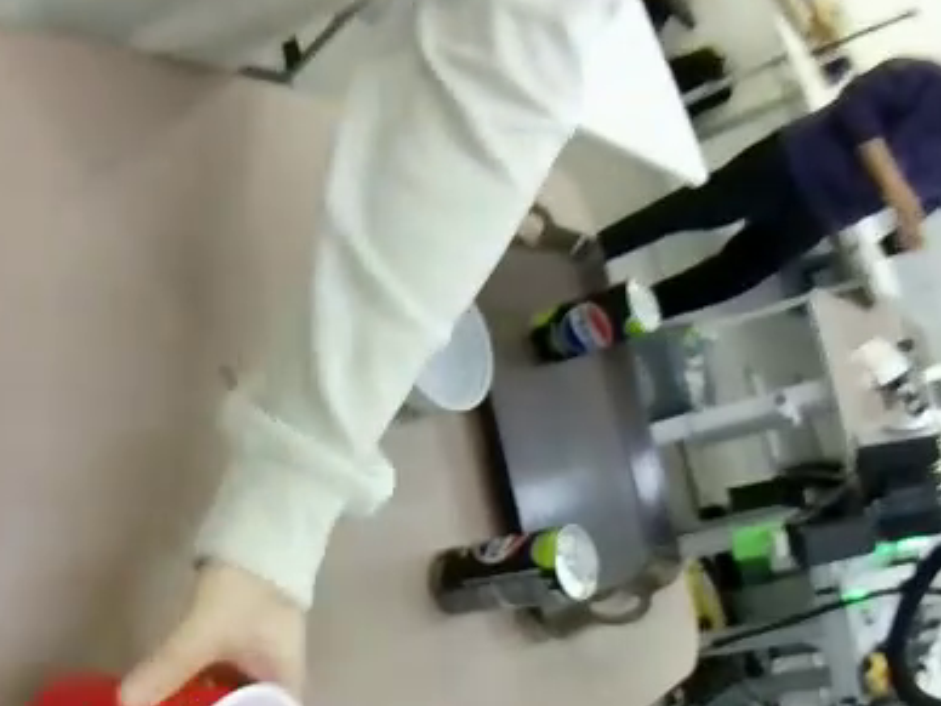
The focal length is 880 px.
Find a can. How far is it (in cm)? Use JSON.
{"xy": [542, 568], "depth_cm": 67.9}
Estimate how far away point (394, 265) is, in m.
0.459
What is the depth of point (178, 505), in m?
0.549
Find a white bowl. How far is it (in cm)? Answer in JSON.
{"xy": [454, 379], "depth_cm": 76.3}
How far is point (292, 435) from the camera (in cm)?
45.4
